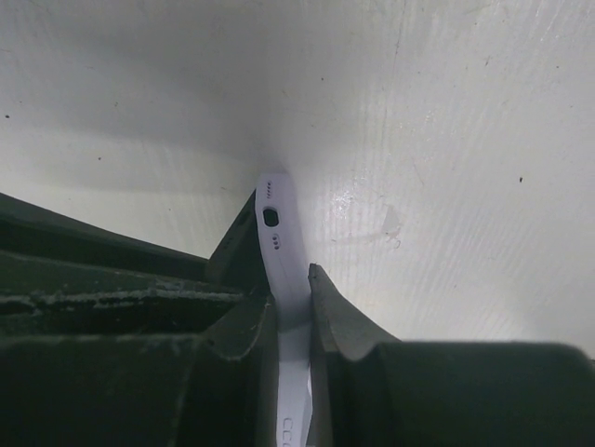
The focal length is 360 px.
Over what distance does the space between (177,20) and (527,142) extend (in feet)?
0.47

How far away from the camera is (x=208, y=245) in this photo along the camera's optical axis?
195 mm

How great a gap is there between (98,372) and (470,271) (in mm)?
203

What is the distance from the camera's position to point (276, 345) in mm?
110

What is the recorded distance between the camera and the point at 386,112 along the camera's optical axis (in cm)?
14.3

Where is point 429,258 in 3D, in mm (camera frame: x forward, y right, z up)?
(195, 70, -16)

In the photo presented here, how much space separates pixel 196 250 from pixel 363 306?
105 mm

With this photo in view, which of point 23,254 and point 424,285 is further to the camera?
point 424,285

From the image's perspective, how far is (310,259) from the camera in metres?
0.20

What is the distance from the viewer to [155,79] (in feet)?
0.45

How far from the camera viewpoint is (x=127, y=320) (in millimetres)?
85

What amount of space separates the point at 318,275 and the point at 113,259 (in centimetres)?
6.5

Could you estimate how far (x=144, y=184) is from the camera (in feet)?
0.56

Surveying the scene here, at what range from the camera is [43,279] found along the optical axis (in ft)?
0.21

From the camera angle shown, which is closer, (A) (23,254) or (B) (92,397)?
(B) (92,397)

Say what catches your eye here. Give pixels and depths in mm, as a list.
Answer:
- case (279, 232): 121 mm

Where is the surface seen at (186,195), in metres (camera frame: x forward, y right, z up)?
(0.173, -0.054, 0.016)

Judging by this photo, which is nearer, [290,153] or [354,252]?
[290,153]
